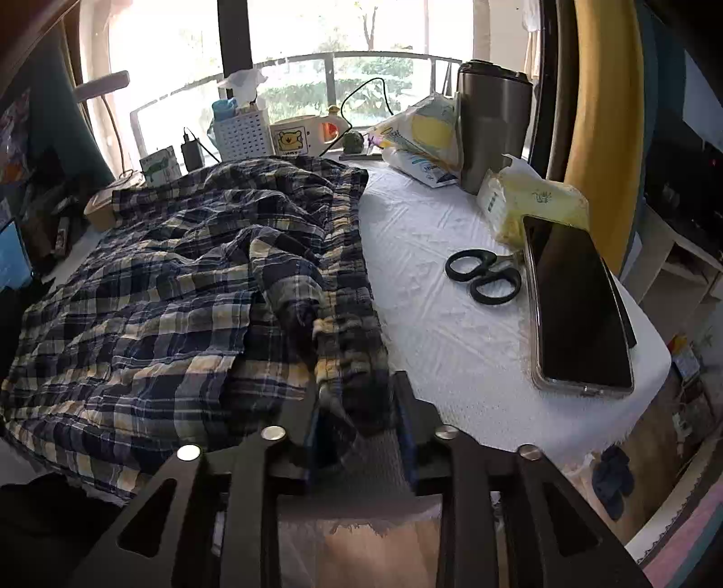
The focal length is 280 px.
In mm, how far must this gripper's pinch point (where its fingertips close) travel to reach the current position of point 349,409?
29

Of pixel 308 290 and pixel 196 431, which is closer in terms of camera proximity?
pixel 196 431

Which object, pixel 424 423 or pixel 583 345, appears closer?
pixel 424 423

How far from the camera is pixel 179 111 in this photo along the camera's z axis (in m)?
1.314

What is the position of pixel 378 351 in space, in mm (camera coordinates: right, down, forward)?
(8, 18, 116)

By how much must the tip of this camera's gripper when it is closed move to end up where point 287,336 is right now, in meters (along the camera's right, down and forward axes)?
(-0.036, -0.023, 0.004)

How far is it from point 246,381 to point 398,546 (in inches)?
4.11

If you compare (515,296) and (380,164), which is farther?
(380,164)

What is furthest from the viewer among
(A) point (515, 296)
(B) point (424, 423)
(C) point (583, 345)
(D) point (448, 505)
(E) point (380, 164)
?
(E) point (380, 164)

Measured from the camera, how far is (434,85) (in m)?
1.551

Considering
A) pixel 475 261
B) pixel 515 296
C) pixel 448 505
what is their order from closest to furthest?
pixel 448 505 → pixel 515 296 → pixel 475 261

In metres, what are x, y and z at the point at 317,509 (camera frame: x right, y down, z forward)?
(-0.019, 0.092, 0.103)

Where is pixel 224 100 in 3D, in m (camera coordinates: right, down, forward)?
(-0.236, -0.366, 0.343)

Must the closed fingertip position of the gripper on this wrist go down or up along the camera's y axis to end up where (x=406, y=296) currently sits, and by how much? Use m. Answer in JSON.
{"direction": "up", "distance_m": 0.046}

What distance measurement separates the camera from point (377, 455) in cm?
12.2

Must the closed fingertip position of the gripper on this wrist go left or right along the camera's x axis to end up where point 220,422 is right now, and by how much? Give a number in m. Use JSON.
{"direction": "left", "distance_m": 0.064}

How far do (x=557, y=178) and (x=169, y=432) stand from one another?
77.8cm

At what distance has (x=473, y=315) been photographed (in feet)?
0.569

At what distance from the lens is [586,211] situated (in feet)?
0.692

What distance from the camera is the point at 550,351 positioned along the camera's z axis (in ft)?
0.438

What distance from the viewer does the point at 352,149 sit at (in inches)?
16.47

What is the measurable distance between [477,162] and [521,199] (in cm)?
8.3

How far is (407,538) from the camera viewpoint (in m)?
0.091

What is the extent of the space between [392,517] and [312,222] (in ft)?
0.715

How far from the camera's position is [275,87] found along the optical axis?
1402 mm

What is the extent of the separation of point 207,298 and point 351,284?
10.7 centimetres

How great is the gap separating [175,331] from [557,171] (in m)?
0.756
